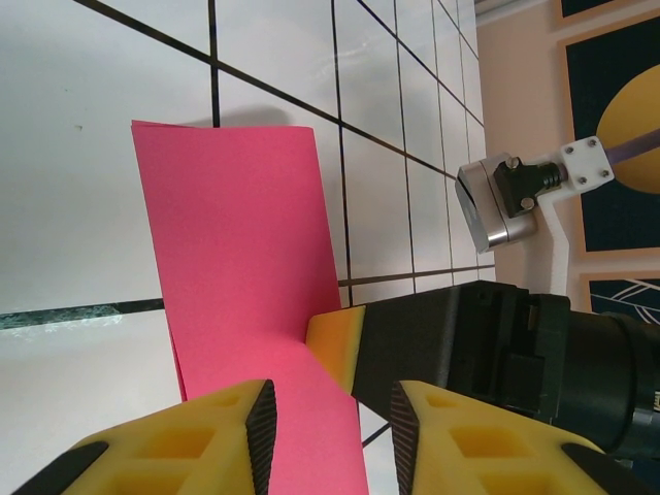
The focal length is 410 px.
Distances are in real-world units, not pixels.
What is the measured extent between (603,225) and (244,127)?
569 millimetres

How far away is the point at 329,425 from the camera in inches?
7.85

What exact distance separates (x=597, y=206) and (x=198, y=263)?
1.952 feet

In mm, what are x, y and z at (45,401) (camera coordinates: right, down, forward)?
(-79, 43, 114)

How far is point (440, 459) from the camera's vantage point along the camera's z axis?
2.37 inches

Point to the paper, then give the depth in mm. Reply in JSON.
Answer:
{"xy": [238, 249], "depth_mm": 173}

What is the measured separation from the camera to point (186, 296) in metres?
0.154

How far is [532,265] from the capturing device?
17.7 cm

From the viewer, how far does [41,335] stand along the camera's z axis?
11.4 cm

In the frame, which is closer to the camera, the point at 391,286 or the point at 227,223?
the point at 227,223

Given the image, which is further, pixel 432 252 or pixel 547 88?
pixel 547 88

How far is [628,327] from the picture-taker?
0.543 feet

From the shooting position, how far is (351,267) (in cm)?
25.5

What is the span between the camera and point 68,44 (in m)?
0.126

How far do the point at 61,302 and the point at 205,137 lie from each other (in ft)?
0.271

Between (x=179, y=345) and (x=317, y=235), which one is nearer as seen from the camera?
(x=179, y=345)

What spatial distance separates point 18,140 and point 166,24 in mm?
75

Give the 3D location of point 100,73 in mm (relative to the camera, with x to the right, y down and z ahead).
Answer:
(-75, -58, 133)
